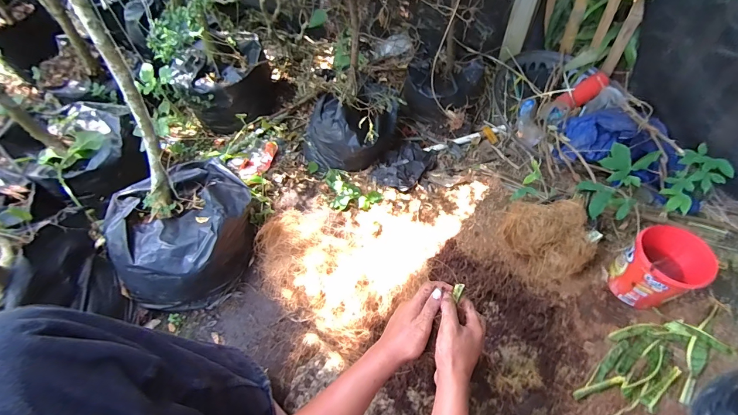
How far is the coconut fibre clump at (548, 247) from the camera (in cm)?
85.9
